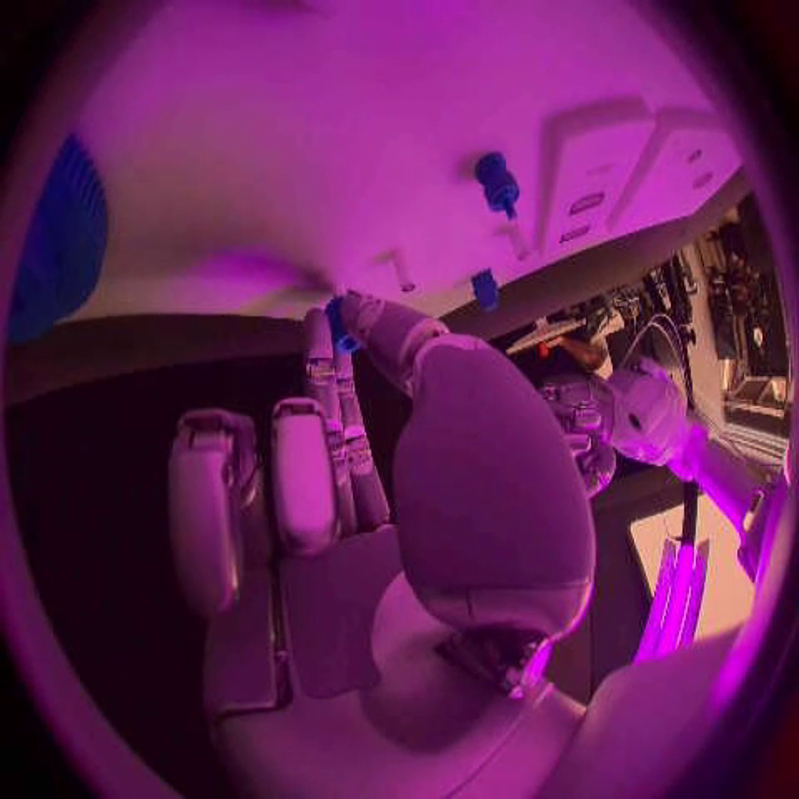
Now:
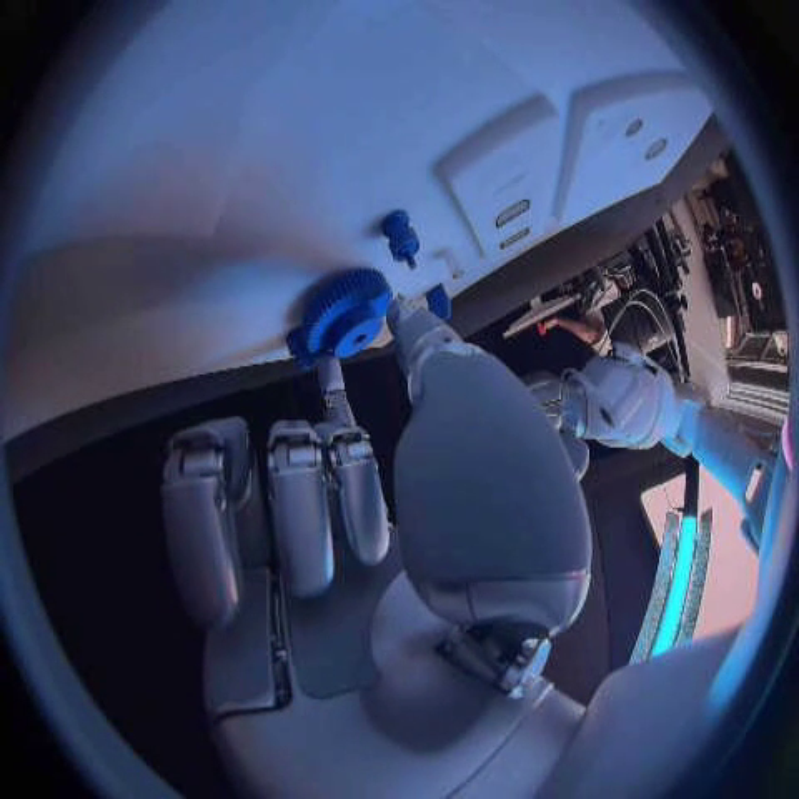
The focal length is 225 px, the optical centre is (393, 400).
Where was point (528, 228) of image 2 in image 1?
[588, 228]
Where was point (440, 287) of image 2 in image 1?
[488, 272]
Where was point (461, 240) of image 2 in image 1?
[529, 221]
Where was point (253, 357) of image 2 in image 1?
[274, 306]
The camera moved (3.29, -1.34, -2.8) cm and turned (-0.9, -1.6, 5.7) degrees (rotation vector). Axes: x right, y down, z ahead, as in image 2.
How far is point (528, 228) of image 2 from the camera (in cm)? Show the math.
Same point in image 1: (588, 228)
Lens distortion: too large to triangulate
Estimated depth ≈ 12.8 cm
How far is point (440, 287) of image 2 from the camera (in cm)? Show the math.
Same point in image 1: (488, 272)
Lens distortion: too large to triangulate
Estimated depth ≈ 18.9 cm
